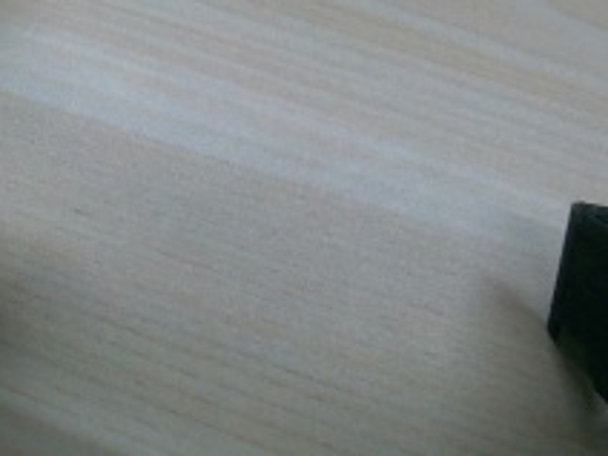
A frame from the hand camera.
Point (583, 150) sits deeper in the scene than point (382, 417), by 1 inch.
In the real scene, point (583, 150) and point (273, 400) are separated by 3 inches, point to point.
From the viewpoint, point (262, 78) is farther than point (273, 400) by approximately 1 inch.
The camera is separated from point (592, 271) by 3 inches.
